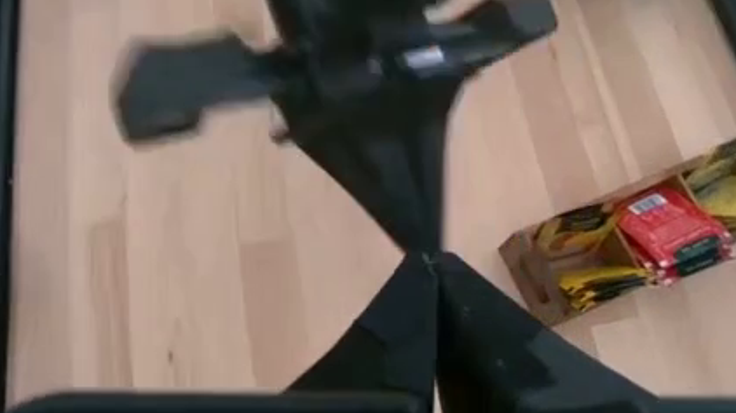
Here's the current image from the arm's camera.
From the viewpoint of this photo, point (x=435, y=276) is 10cm away.
From the look of it, the organizer at (x=538, y=255) is 45cm from the camera.
The distance from the camera to point (x=82, y=223) comes out to 49cm.
The range from the camera to the red sachet at (x=667, y=225) is 45cm.
The distance of point (x=173, y=220) from the red sachet at (x=667, y=225) is about 41cm.
Along the depth axis, point (x=539, y=79) lies beyond point (x=63, y=262) by 8cm.
Straight-line distance, the organizer at (x=538, y=255) to point (x=339, y=288): 17cm.
